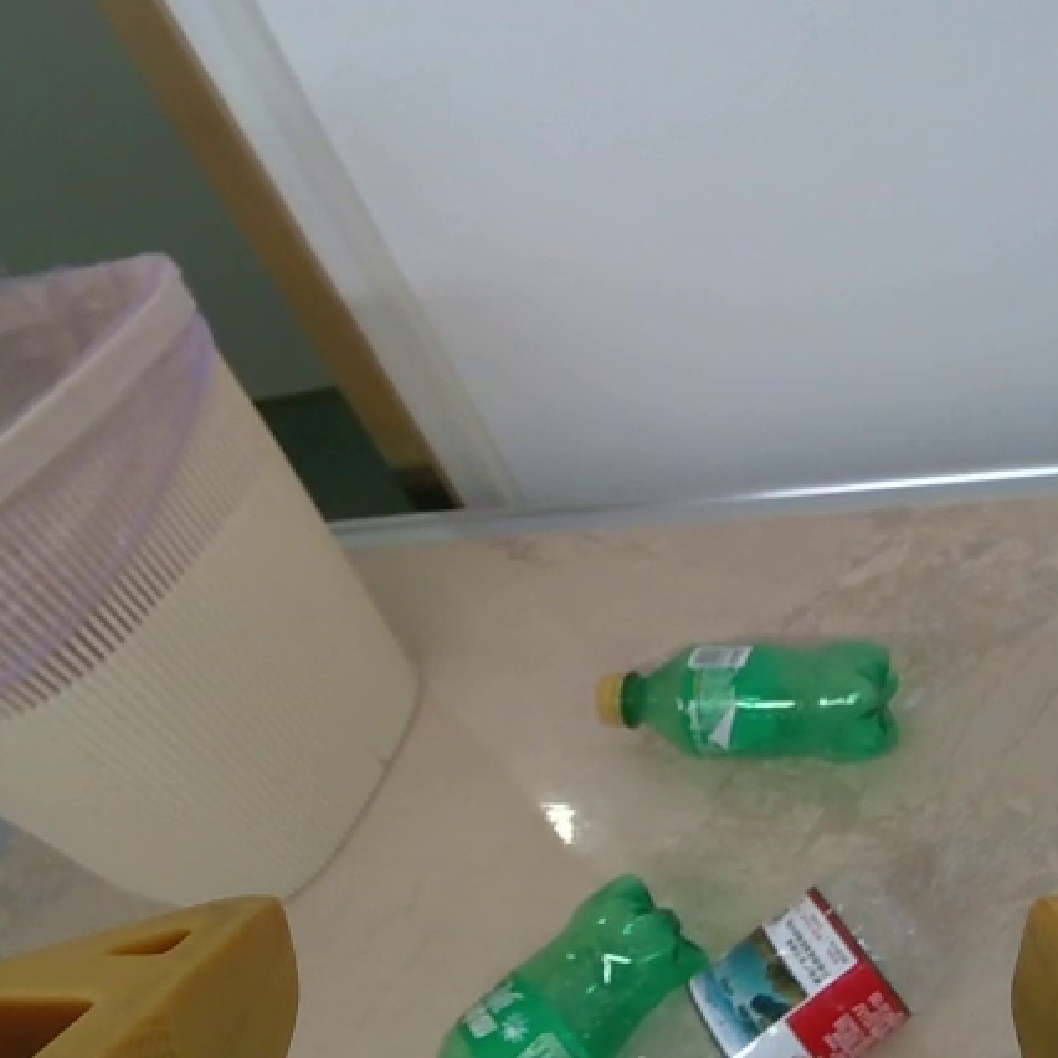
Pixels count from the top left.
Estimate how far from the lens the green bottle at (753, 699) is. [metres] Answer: approximately 0.488 metres
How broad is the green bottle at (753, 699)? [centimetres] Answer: approximately 5.7 centimetres
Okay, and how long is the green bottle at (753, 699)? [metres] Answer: approximately 0.159 metres
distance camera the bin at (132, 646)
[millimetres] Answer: approximately 451 millimetres
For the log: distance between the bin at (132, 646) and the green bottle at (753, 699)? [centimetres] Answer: approximately 29.5 centimetres
